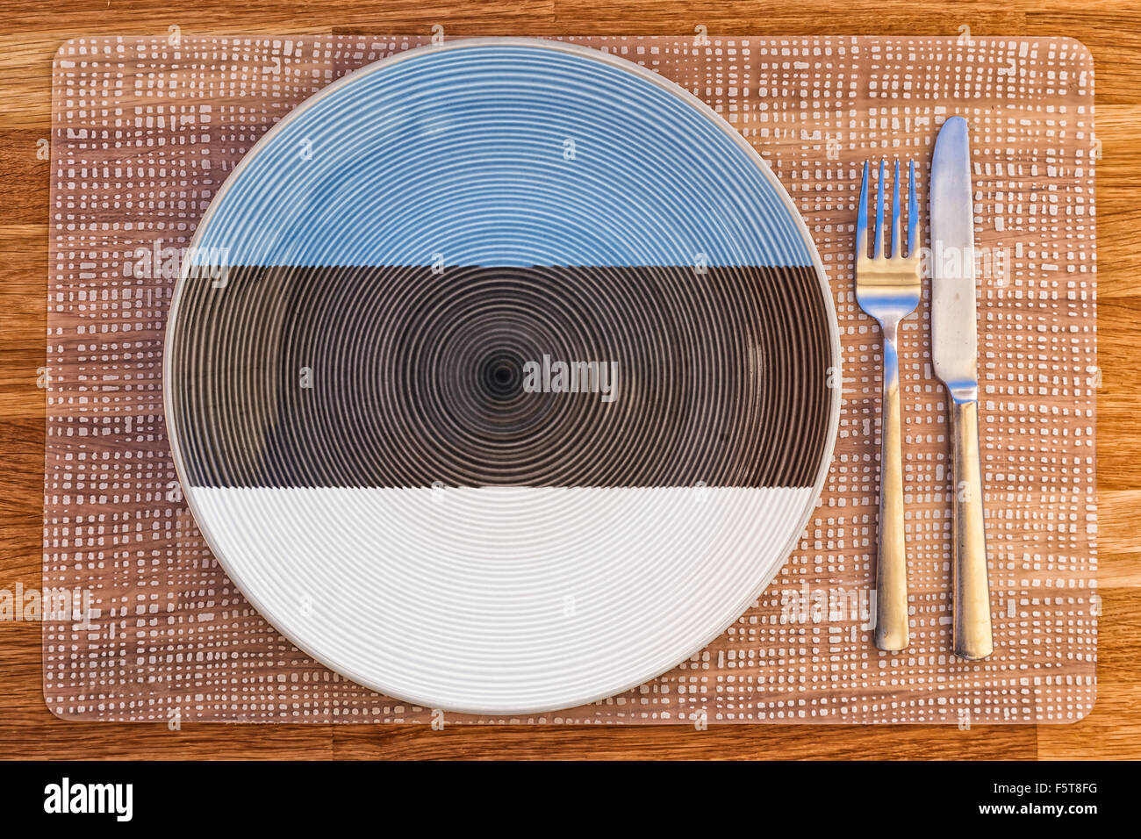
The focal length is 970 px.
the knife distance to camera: 39.6 centimetres
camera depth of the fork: 39.9 centimetres
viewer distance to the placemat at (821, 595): 40.0 centimetres
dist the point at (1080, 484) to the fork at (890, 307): 11.0 centimetres
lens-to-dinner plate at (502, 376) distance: 39.6 centimetres
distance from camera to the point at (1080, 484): 40.5 centimetres
